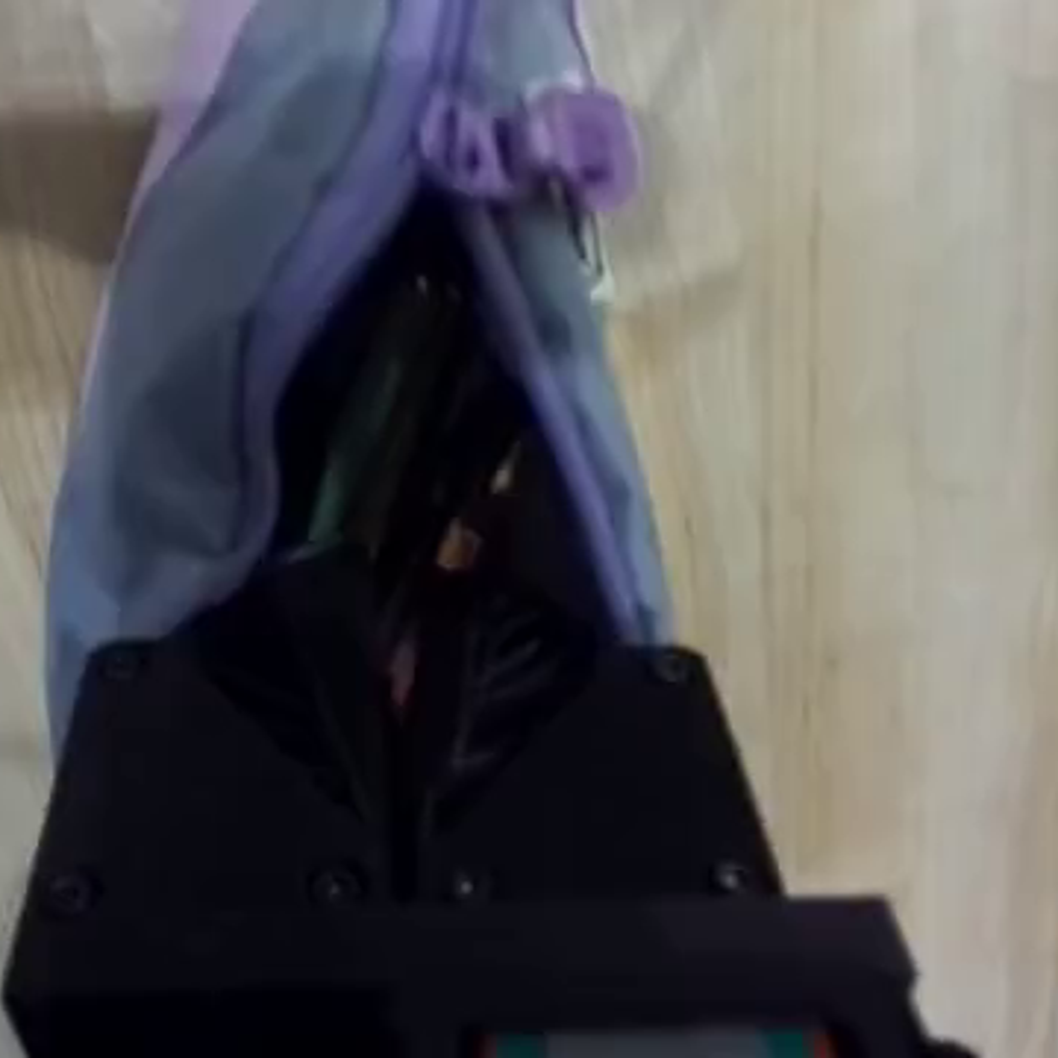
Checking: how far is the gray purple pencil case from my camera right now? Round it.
Roughly 16 centimeters.
